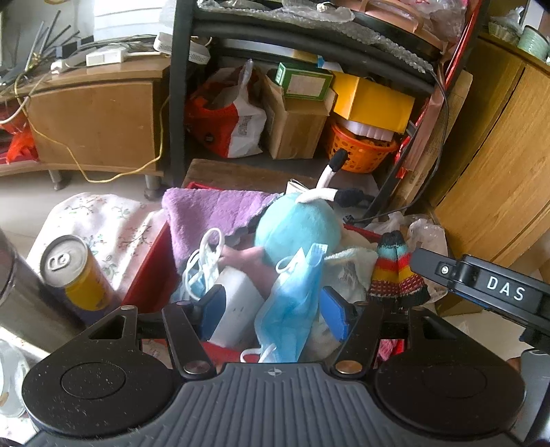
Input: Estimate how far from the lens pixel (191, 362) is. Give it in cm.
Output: Close to 6.1 cm.
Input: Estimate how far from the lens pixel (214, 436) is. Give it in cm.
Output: Close to 3.7 cm.
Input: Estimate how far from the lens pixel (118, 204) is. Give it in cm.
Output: Close to 33.3 cm.
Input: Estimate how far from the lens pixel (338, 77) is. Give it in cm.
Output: Close to 55.4 cm.
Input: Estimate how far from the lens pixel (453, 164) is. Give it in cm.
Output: Close to 65.1 cm.
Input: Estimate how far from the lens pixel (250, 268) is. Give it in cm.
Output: Close to 23.2 cm.
